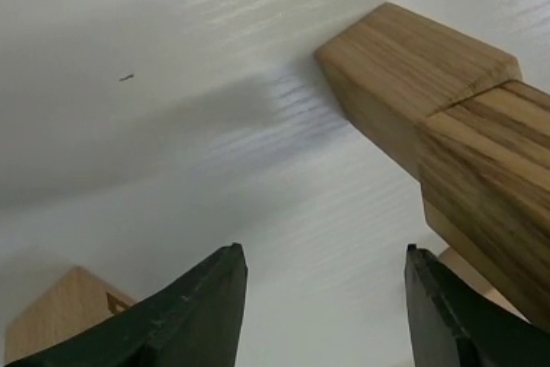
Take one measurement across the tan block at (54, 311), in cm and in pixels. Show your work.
Physical size ≈ 3.2 cm
Opposite edges: (6, 337), (107, 284)
Size in the image = √((107 - 6)² + (337 - 284)²) = 114 px
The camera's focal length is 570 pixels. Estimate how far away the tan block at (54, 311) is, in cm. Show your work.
Depth = focal length × physical size / size in the image = 570 × 3.2 / 114 = 16.0 cm
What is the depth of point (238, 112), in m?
0.171
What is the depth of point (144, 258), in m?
0.180
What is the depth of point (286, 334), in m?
0.223
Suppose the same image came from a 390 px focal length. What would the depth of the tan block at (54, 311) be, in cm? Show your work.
Depth = focal length × physical size / size in the image = 390 × 3.2 / 114 = 10.9 cm
